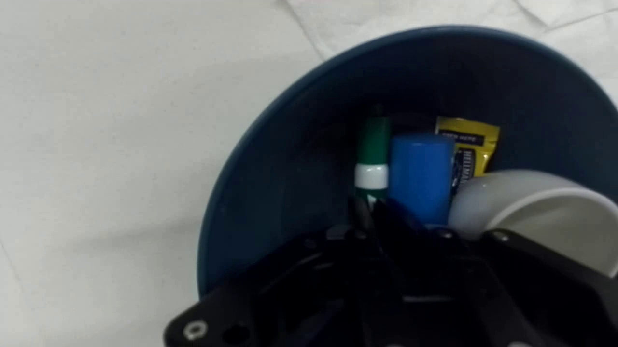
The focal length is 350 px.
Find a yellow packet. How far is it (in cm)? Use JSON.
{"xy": [475, 134], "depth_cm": 16.7}
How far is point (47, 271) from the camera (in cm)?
18.3
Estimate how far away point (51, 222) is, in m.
0.176
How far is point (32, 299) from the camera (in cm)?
18.7
